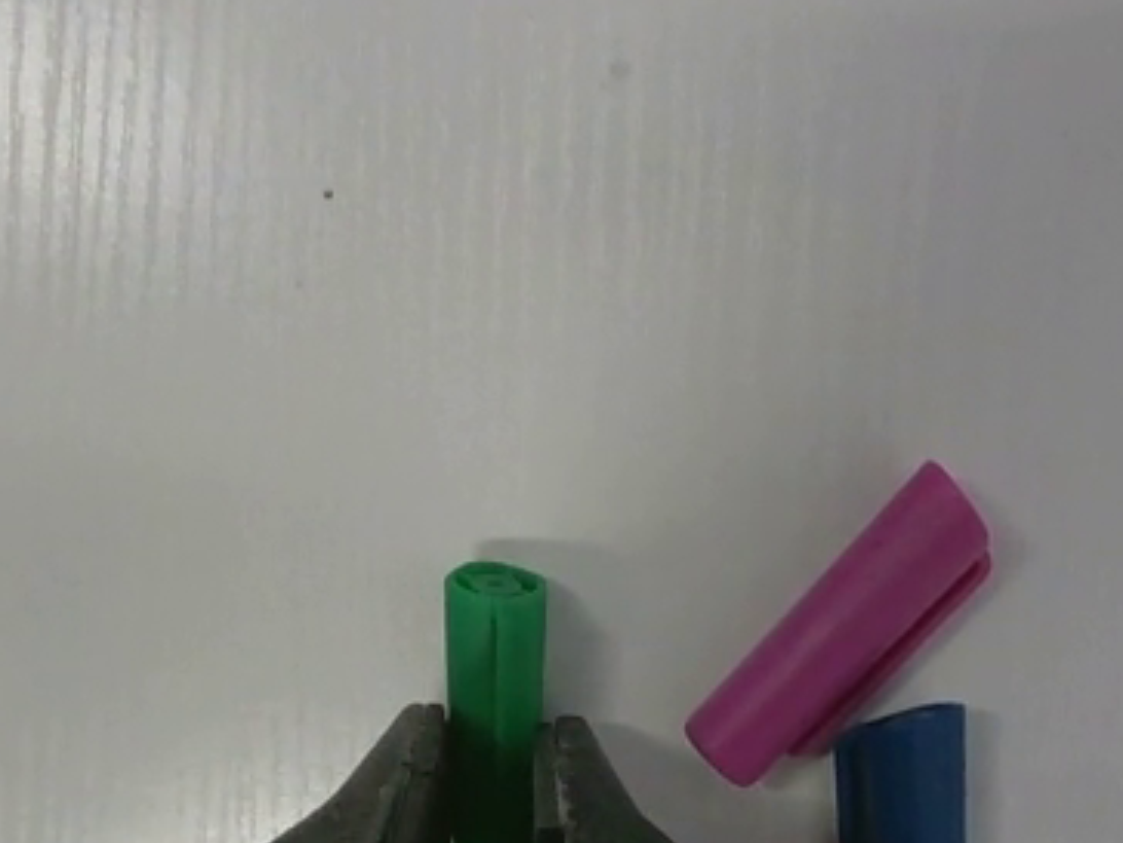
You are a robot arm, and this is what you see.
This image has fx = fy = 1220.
Suppose each object is pasted where the other one was. Is the purple cap at (917, 560) now to the left or right of the green pen at (495, 600)?

left

With image x growing to the right, if the target is the purple cap at (917, 560) and the gripper is at the green pen at (495, 600), is the error (target x minus gripper x) positive or negative?

positive

